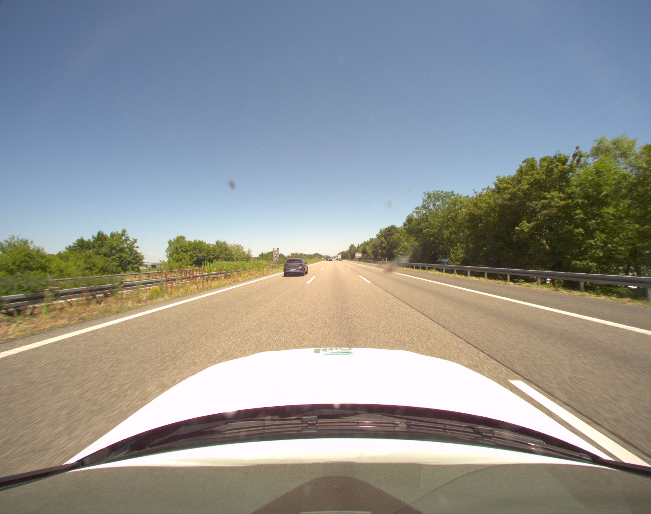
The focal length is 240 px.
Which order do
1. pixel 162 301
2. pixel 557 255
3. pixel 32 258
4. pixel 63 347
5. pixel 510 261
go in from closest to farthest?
pixel 63 347 → pixel 162 301 → pixel 557 255 → pixel 510 261 → pixel 32 258

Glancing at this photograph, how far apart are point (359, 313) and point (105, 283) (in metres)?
9.09

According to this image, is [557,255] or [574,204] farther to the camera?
[557,255]

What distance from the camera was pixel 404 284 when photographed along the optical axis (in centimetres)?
1315

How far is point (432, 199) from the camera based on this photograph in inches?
1247

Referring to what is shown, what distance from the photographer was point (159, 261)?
4728cm

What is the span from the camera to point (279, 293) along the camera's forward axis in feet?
34.7

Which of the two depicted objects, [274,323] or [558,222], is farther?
[558,222]

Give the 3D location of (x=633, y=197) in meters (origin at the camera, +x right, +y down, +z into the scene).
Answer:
(12.86, -2.43, 10.33)

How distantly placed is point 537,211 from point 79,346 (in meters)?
22.4

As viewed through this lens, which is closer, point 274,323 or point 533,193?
point 274,323

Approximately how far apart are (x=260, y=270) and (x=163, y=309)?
15.5m

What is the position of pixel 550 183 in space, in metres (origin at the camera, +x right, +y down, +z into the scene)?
(13.72, -4.45, 15.17)

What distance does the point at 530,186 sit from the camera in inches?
631

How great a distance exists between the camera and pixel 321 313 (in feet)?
21.9

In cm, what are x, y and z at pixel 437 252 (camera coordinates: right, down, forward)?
(1407, -35, 3187)

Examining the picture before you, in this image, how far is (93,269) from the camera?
104ft

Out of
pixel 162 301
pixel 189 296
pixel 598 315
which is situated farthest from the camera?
pixel 189 296

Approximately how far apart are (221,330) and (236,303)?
3.37 metres

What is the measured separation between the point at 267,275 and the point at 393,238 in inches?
1431

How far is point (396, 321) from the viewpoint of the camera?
5.77 metres

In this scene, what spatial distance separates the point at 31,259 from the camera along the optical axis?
25702 millimetres

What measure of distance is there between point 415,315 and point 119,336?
652 cm
